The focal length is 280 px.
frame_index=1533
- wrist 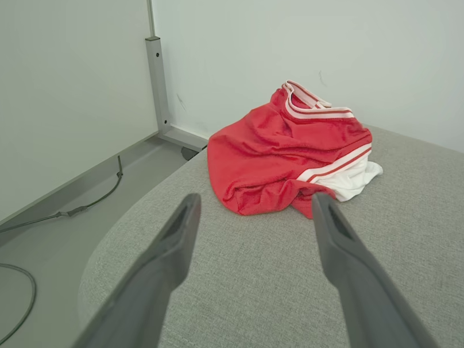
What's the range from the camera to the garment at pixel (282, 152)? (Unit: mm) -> 342
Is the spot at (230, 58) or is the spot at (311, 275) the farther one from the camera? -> spot at (230, 58)
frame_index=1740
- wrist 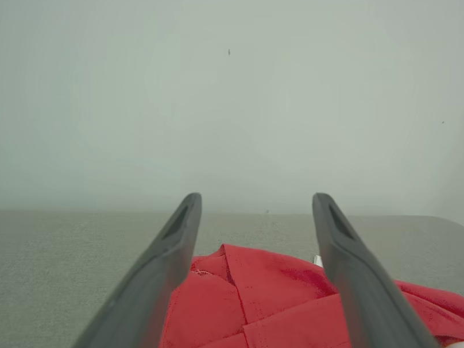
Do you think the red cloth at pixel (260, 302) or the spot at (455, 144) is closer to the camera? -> red cloth at pixel (260, 302)
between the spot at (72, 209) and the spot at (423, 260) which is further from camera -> spot at (72, 209)
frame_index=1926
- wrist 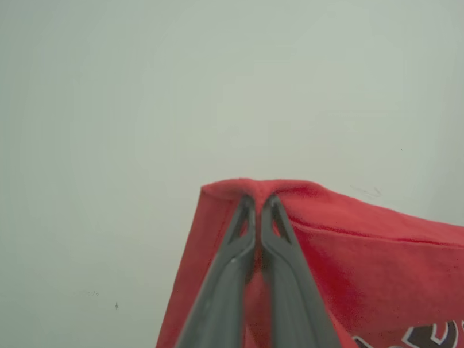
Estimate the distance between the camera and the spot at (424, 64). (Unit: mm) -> 543
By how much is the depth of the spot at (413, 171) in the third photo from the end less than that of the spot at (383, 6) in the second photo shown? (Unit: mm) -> 125
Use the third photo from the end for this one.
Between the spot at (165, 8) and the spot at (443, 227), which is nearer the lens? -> spot at (443, 227)
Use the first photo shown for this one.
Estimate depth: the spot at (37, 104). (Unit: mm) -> 639
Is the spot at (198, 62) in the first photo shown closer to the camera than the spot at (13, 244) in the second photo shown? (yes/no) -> no
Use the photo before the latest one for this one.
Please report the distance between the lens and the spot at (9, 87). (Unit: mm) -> 445
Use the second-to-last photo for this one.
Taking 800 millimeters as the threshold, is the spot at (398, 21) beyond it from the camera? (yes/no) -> no
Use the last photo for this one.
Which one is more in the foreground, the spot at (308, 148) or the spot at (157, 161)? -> spot at (157, 161)
